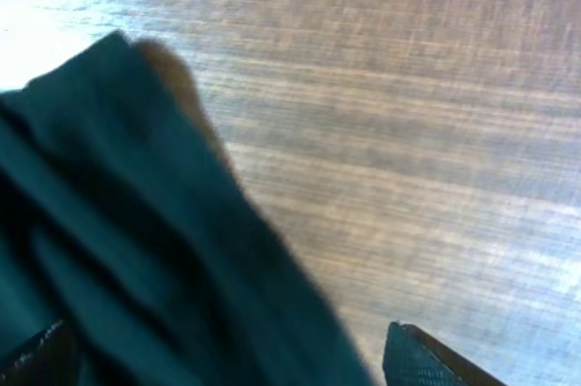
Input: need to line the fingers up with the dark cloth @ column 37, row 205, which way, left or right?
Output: Left
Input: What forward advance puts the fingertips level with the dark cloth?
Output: 4.2 cm
